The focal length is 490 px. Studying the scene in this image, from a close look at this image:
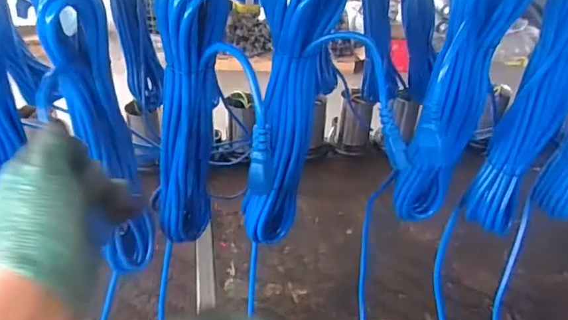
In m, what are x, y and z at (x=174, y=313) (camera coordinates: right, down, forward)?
(-0.206, 0.286, 0.933)

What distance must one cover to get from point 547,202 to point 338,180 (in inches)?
29.59

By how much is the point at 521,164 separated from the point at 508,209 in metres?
0.06

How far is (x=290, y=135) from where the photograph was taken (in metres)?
0.53

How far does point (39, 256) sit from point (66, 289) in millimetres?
31

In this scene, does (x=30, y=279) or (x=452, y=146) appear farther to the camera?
(x=452, y=146)

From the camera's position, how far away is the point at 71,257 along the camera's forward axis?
0.32 metres

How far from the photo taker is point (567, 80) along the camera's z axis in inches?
21.59

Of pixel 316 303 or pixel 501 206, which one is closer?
pixel 501 206

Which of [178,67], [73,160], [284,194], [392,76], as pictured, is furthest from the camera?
[392,76]

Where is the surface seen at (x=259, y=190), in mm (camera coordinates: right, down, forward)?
(-22, 27, 441)

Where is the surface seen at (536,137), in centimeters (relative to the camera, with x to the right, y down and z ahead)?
(30.3, -2.7, 60.5)

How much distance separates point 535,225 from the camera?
1.10m

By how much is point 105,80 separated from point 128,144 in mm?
88

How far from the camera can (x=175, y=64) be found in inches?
17.28

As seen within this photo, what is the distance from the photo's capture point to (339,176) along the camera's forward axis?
4.672ft

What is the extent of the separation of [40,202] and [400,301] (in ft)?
2.65

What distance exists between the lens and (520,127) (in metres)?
0.60

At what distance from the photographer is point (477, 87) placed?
0.54m

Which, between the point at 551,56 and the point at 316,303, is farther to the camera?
the point at 316,303

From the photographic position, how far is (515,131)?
0.60m

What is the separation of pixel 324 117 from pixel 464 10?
2.940 ft

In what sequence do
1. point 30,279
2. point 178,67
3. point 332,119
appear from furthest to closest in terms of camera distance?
point 332,119, point 178,67, point 30,279
